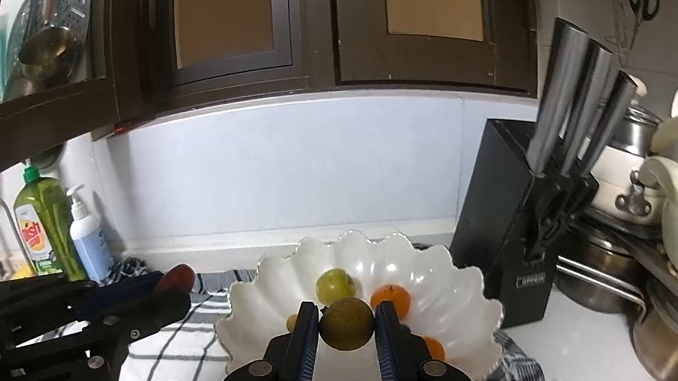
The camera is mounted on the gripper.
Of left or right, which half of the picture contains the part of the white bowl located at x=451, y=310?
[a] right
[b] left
a
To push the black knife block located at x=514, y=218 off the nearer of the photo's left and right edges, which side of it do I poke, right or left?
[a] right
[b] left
b
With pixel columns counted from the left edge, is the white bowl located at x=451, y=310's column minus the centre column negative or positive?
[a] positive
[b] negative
a
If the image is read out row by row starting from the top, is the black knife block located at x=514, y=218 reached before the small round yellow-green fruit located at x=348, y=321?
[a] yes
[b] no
a
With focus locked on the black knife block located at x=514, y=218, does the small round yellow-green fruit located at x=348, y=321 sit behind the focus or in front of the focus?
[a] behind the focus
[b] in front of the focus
b
